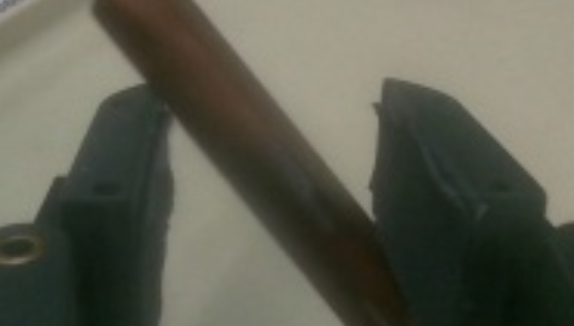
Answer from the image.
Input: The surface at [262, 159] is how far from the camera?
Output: 9cm
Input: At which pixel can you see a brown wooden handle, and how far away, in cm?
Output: [234, 110], 9cm
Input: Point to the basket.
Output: I'd need a view that shows the basket, and this one doesn't.
